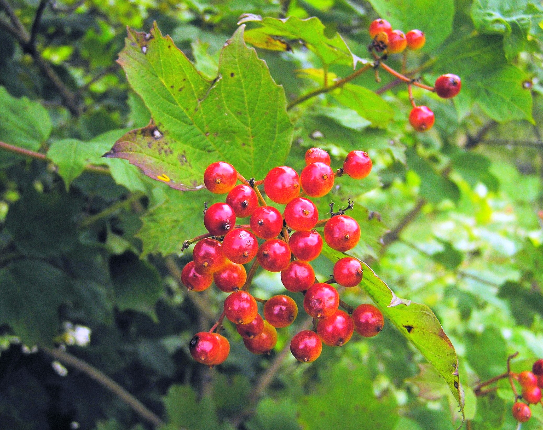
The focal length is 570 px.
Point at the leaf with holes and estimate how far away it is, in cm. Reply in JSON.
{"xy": [202, 112], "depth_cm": 15.7}
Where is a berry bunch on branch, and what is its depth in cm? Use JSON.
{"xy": [281, 257], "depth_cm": 13.9}
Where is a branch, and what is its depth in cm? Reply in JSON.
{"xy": [105, 384], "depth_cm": 28.9}
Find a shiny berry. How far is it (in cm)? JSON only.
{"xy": [341, 233], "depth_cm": 13.9}
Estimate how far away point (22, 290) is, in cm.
23.9
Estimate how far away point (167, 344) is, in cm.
33.1
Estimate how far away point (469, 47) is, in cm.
20.7
